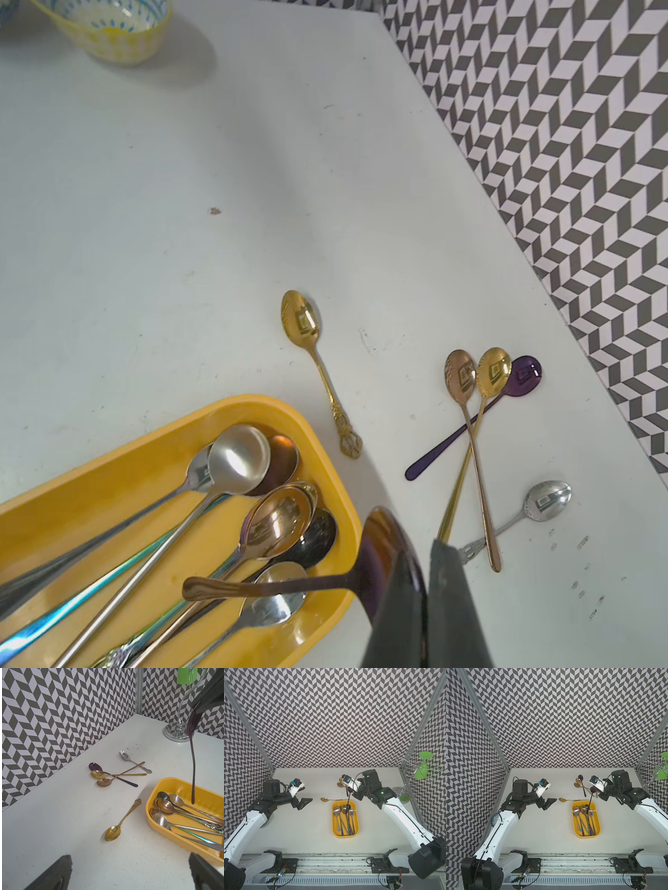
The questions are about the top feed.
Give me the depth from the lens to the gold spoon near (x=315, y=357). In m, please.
0.395 metres
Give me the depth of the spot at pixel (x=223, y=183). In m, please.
0.463 metres
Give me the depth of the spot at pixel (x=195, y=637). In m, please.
0.283 metres
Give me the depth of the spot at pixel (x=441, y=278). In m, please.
0.491 metres
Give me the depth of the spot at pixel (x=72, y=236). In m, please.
0.394 metres
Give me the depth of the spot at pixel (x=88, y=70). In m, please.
0.478 metres
